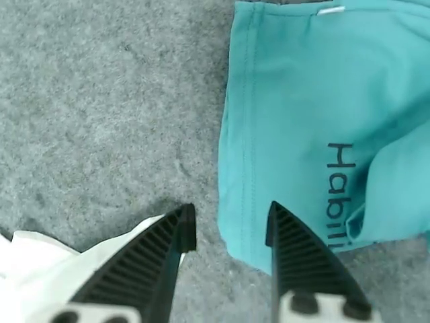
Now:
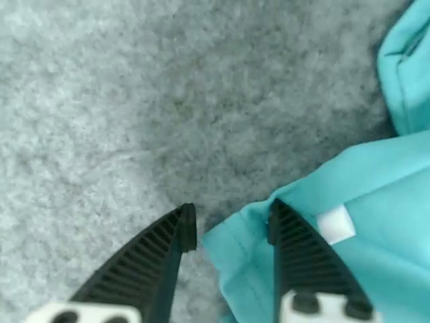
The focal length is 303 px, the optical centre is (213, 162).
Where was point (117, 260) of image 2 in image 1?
on the gripper
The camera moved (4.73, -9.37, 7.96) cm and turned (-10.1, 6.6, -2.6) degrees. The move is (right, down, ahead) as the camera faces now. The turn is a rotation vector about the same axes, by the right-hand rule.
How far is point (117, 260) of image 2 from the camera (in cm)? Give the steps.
In image 1: it moves with the camera, so can't triangulate
Depth ≈ 9.4 cm
